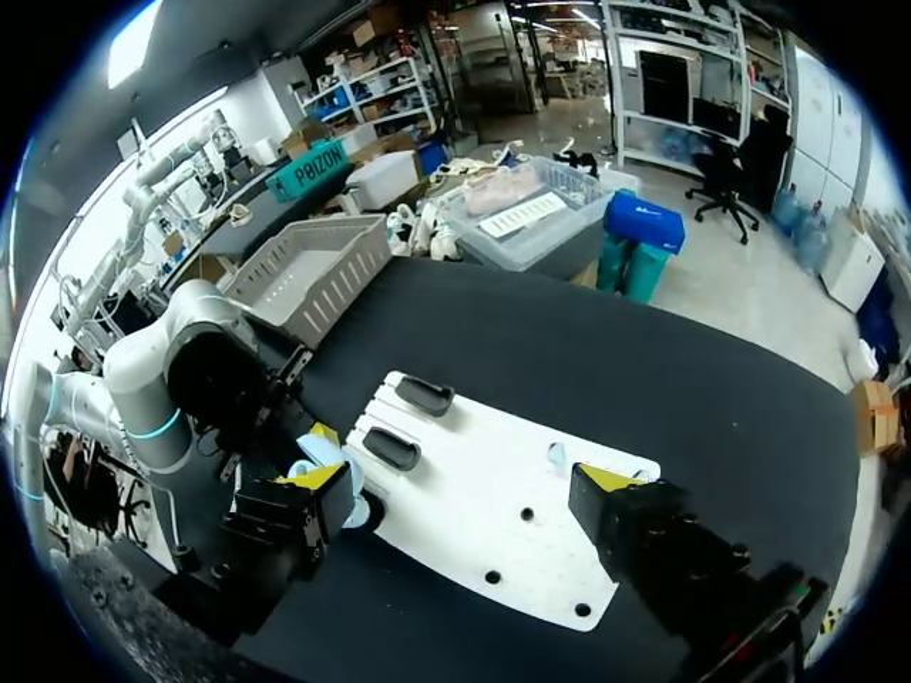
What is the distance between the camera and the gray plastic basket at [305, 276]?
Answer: About 21.6 in.
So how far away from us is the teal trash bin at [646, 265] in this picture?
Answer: About 39.0 in.
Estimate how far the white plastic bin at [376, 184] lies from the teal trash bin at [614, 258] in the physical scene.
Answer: About 50.0 in.
